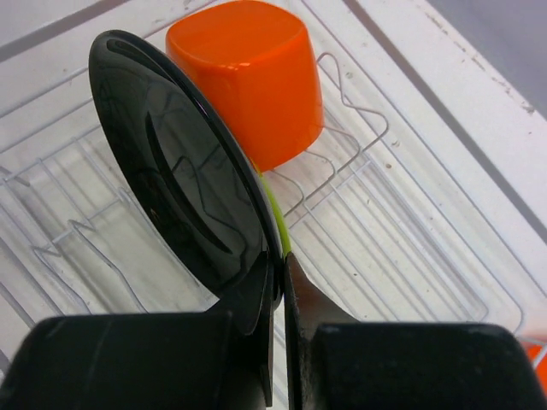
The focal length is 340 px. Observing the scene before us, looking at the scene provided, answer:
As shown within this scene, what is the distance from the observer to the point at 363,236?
327 millimetres

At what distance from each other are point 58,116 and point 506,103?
47.9 centimetres

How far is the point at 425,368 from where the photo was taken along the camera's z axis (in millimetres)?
31

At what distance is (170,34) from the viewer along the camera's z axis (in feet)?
0.681

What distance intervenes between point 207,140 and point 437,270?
28.1 centimetres

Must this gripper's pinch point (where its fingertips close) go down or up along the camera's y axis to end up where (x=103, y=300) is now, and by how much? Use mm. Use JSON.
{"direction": "down", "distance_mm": 54}

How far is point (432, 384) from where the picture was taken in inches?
1.17

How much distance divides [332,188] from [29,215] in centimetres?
26.2

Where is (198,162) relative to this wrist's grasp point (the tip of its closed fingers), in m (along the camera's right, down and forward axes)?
(-0.039, -0.042, 0.018)

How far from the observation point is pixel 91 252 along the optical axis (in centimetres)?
27.3

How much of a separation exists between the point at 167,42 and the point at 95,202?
15.0cm

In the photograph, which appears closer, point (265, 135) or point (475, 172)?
point (265, 135)

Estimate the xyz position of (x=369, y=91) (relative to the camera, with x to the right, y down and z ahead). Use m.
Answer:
(0.096, -0.127, 0.359)

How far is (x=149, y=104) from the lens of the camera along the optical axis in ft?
0.530

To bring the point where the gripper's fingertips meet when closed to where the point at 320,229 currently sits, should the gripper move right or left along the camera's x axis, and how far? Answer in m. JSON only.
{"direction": "right", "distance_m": 0.039}

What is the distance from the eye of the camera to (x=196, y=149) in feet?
0.534

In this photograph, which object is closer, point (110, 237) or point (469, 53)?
point (110, 237)

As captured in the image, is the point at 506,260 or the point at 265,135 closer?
the point at 265,135

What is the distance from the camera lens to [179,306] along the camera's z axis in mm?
279

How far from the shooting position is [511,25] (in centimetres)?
38.5

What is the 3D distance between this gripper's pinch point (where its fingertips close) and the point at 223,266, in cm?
5.5

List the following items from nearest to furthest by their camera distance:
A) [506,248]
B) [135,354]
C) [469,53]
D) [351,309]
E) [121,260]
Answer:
[135,354], [121,260], [351,309], [506,248], [469,53]

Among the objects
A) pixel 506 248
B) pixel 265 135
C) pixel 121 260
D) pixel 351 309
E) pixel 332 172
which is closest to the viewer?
pixel 265 135

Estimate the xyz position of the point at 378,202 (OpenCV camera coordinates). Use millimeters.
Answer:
(98, -8, 337)

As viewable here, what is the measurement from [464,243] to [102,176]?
0.356 meters

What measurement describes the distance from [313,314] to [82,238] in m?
0.255

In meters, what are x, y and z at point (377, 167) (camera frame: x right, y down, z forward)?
(0.097, -0.043, 0.336)
